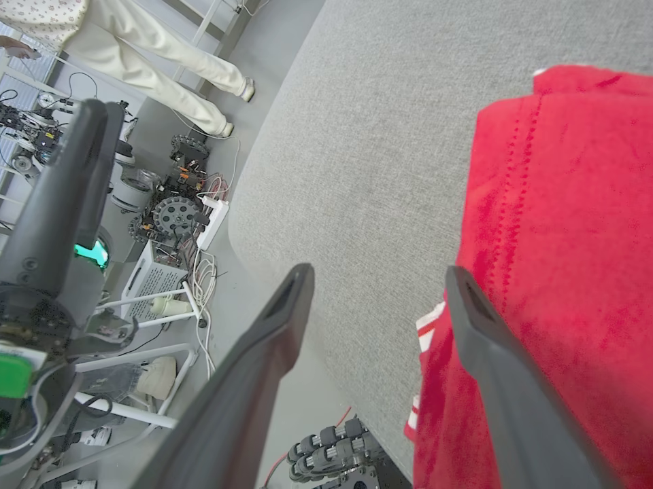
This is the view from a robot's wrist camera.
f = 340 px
### From the camera's point of view, is the spot at (345, 141) or the spot at (440, 136) farther away? Format: JSON
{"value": "spot at (345, 141)"}

### What's the distance to the spot at (358, 159) from the camera position, in inches? Format: JSON
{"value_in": 10.0}

### What is the distance between the camera and the spot at (428, 195), in inches? Format: JSON
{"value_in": 7.5}

### Find which of the spot at (590, 59) and the spot at (592, 291) lies farther from the camera. Format: JSON
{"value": "spot at (590, 59)"}

### Give me the depth of the spot at (638, 418). Give it in inches. Format: JSON
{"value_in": 3.6}

### Tell me the distance between the spot at (590, 59) and the spot at (345, 141). Give it in inches. Format: JSON
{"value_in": 6.9}

